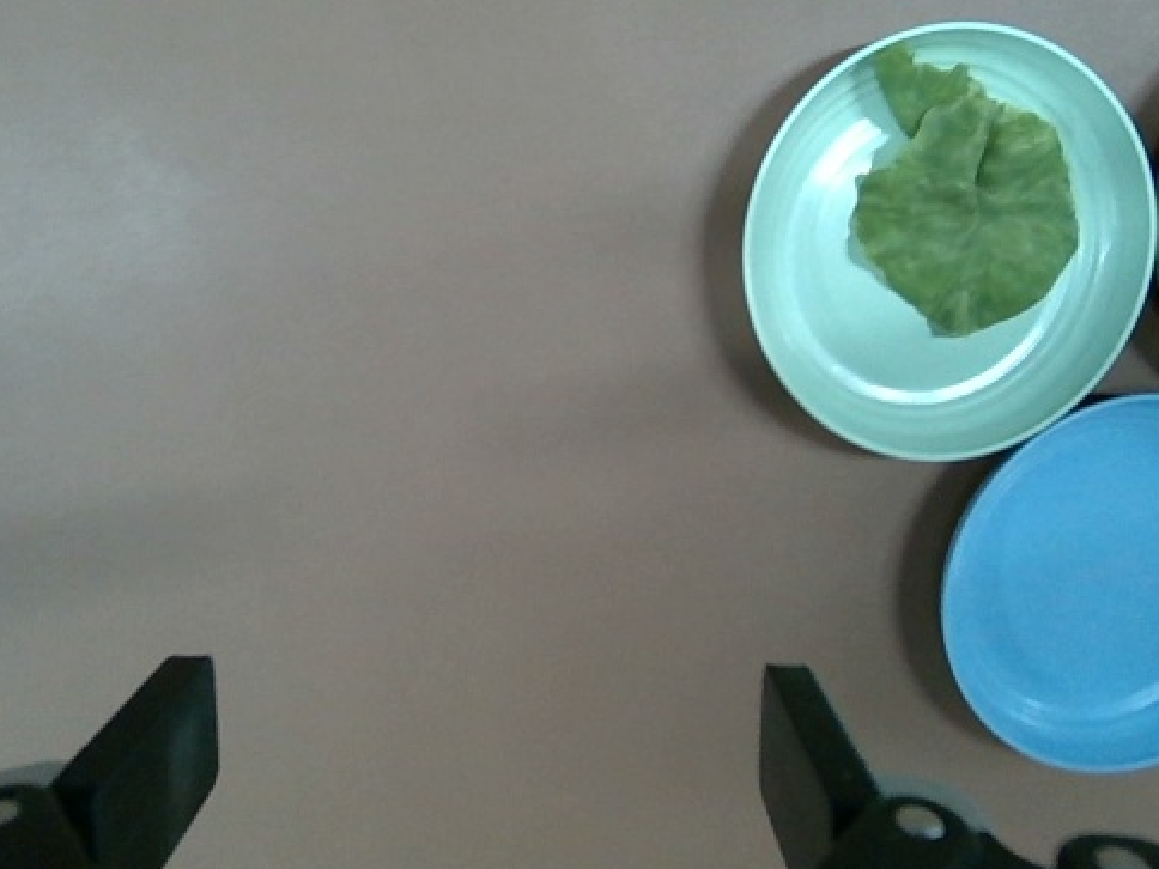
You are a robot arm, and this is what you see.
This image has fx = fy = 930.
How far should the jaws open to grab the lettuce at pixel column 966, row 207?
4.2 inches
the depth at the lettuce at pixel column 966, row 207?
16.6 inches
